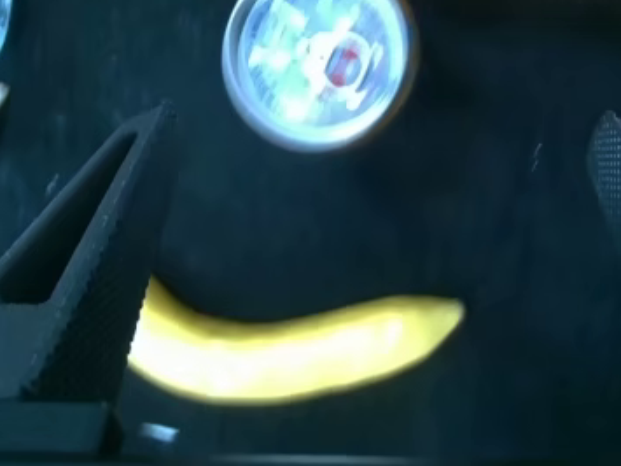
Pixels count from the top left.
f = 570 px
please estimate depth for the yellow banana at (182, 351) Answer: From the viewpoint of this photo, the yellow banana at (182, 351) is 10.8 inches away.
